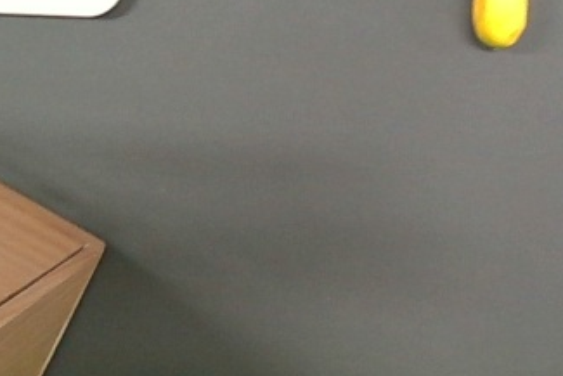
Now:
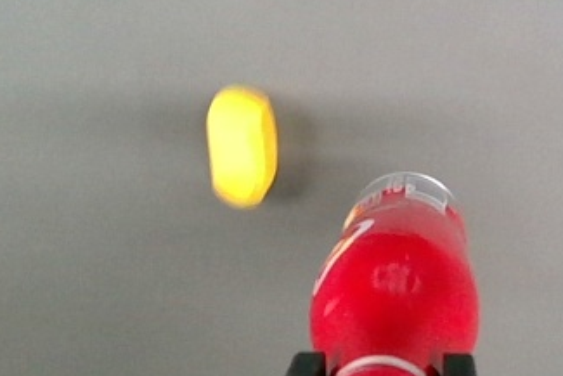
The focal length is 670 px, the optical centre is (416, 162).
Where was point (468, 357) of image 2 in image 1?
on the gripper
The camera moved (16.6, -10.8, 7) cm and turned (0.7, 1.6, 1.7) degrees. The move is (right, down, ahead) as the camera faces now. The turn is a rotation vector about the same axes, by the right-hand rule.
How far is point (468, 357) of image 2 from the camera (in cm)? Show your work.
In image 1: it moves with the camera, so can't triangulate
Estimated depth ≈ 14.6 cm
